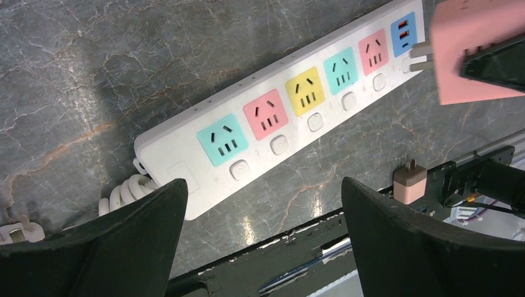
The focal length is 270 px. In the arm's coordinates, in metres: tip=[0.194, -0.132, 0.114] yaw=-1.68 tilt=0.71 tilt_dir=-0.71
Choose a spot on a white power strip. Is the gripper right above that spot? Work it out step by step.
White power strip: pixel (213, 148)
Spot straight below the gripper: (222, 146)
Error right in the image ≈ -0.007 m
Error up in the image ≈ -0.001 m
Image right, in the arm's axes = (cos(yaw), sin(yaw)) = (cos(-1.68), sin(-1.68)) = (-0.109, -0.994)
Image up, in the arm's axes = (-sin(yaw), cos(yaw)) = (0.994, -0.109)
Move = error right · image right + error up · image up = -0.007 · (-0.109, -0.994) + (-0.001) · (0.994, -0.109) = (0.000, 0.007) m
New position = tip + move = (0.194, -0.132) + (0.000, 0.007) = (0.194, -0.125) m
Distance to move = √(0.000² + 0.007²) = 0.007 m
Lined up (within 0.02 m)? 0.007 < 0.02, so yes
